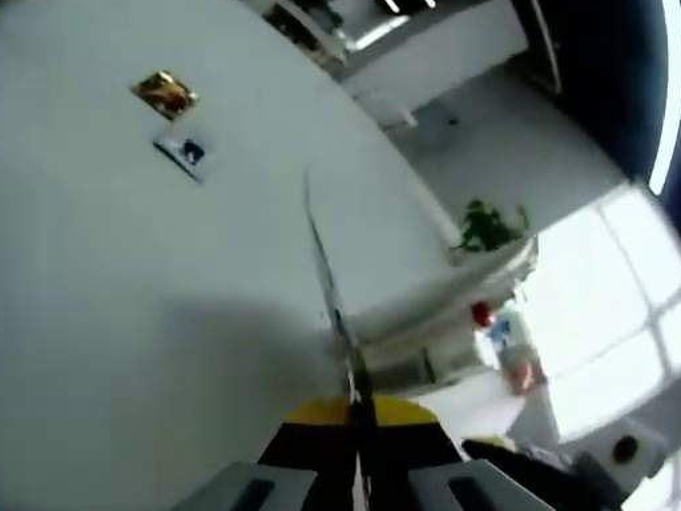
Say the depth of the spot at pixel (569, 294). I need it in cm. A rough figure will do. 176 cm
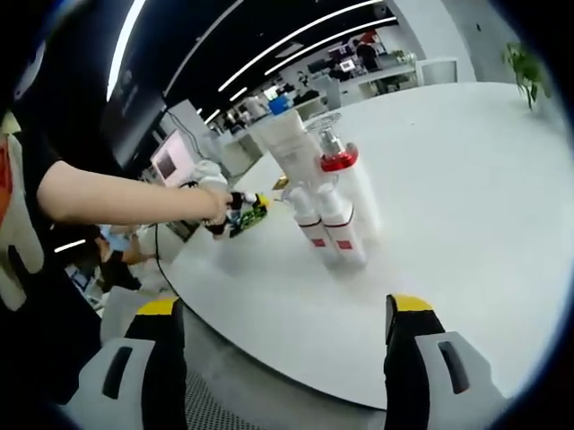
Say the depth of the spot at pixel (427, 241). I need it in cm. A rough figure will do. 19 cm
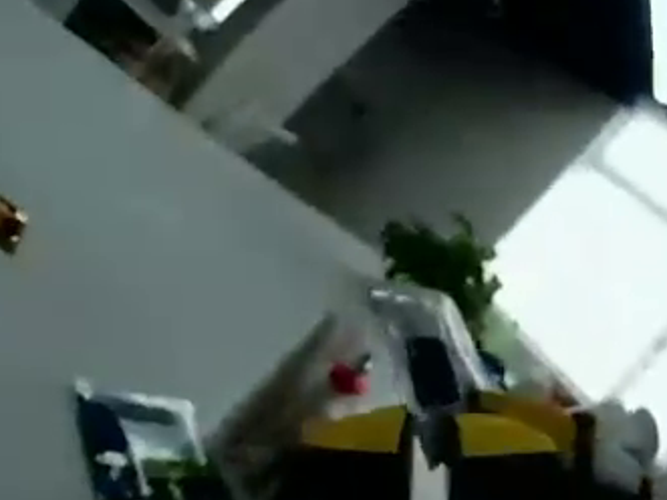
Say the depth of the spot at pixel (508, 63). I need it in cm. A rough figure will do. 296 cm
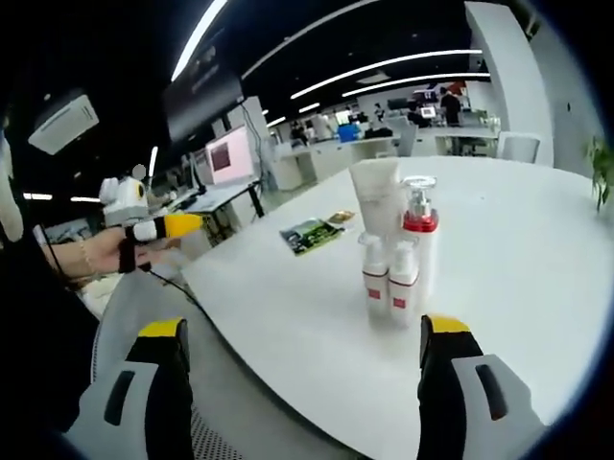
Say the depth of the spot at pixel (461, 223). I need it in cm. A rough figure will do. 35 cm
